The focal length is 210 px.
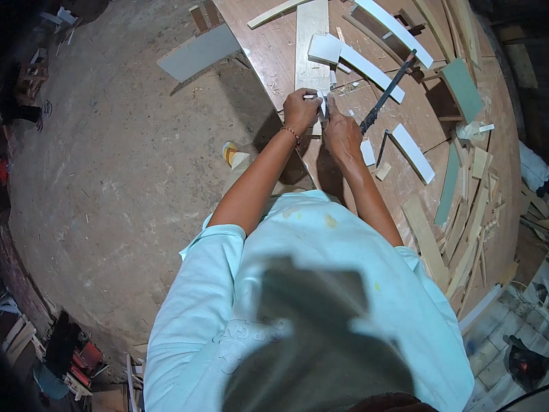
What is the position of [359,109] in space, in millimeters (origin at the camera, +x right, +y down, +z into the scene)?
(200, -238, 448)

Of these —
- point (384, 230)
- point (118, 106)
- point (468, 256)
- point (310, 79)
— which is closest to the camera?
point (384, 230)

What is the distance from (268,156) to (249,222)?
104 mm

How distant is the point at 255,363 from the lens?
0.131 meters

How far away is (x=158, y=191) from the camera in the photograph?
1218mm

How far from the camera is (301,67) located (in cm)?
40.0

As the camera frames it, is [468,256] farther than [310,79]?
Yes

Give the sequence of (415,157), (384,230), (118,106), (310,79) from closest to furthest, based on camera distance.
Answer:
(384,230), (310,79), (415,157), (118,106)

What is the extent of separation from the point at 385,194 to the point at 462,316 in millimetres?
1129

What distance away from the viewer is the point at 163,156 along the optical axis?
1168 mm

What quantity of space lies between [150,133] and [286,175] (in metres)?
0.925

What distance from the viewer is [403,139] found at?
45.5 centimetres

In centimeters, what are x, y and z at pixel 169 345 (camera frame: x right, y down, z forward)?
(-9.3, 11.6, 13.5)

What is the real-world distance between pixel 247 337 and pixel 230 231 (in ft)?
0.443

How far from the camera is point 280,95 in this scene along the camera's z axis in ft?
1.420

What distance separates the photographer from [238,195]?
0.295 meters

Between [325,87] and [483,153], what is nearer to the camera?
[325,87]

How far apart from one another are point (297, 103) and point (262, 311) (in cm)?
33.2

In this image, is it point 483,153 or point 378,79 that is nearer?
point 378,79

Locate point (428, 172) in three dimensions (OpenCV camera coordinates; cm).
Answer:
(44.0, -10.3, 48.5)

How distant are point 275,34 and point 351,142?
347 millimetres

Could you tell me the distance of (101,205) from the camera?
1.204m

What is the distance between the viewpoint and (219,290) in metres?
0.193
